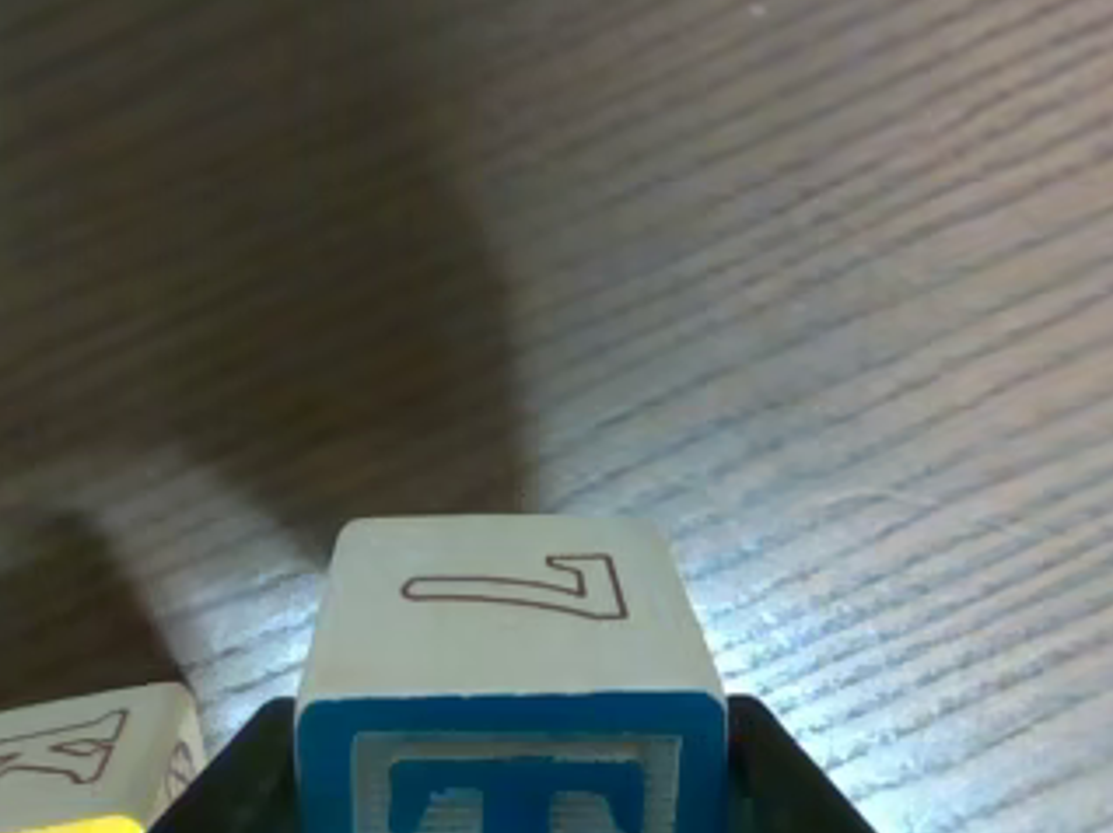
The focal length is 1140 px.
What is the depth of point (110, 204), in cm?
12.5
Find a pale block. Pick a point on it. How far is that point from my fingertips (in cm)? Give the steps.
Where the fingertips would meet: at (479, 768), depth ≈ 9.5 cm
Pale block: at (509, 701), depth ≈ 7.7 cm
Forward = object depth − fingertip depth = 7.7 − 9.5 = -1.8 cm
Right of the fingertips ≈ 0.2 cm
Down from the fingertips ≈ -1.1 cm
Straight-line distance = √(forward² + right² + down²) = √((-1.8)² + 0.2² + (-1.1)²) = 2.1 cm
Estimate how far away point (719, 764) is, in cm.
7.9
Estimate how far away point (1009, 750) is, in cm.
14.6
